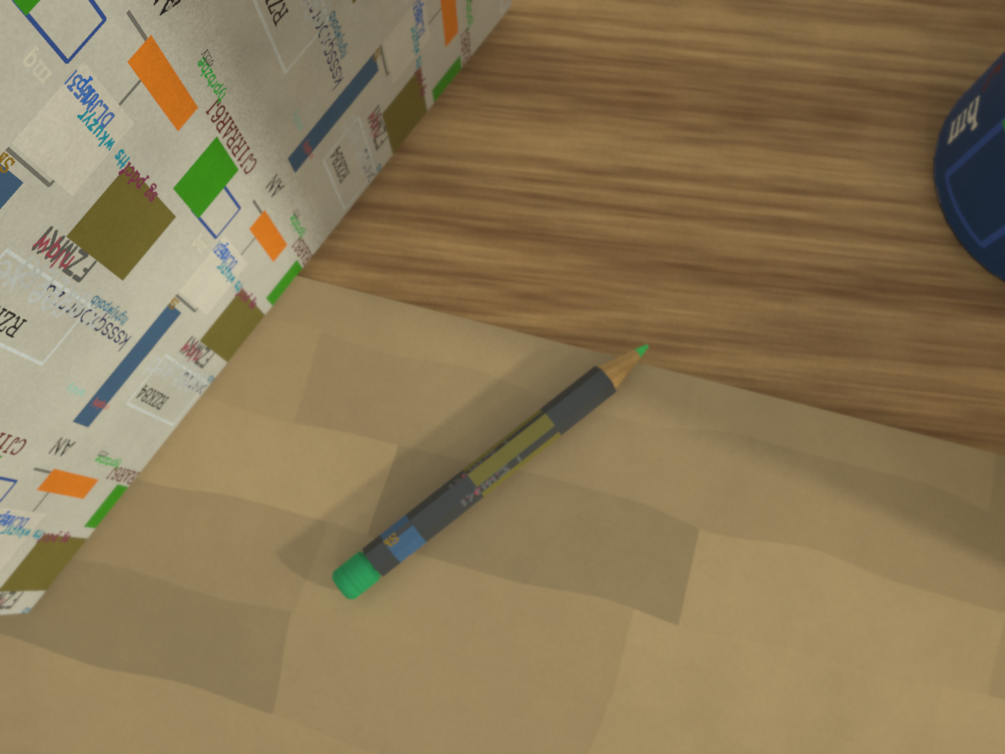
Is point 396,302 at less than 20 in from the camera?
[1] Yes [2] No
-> 1
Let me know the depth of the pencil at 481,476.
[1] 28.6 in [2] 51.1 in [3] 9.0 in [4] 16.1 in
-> 3
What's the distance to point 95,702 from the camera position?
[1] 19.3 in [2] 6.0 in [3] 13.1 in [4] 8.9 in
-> 4
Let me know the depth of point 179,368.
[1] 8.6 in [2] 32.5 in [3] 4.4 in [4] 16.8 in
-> 1
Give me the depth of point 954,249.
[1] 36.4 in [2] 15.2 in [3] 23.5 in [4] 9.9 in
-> 4
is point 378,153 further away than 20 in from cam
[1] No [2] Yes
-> 1
